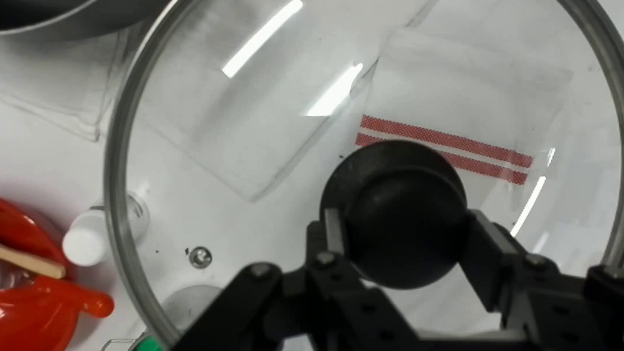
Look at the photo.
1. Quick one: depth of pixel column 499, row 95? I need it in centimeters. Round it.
Somewhere near 33cm.
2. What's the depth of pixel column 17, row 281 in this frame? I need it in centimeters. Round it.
Somewhere near 36cm.
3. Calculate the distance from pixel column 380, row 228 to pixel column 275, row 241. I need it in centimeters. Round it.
Estimated: 21cm.
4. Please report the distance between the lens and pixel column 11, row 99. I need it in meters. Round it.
That's 0.33m.
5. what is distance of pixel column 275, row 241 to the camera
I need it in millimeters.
I'd estimate 358mm.
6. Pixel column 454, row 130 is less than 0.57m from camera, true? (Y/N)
Y
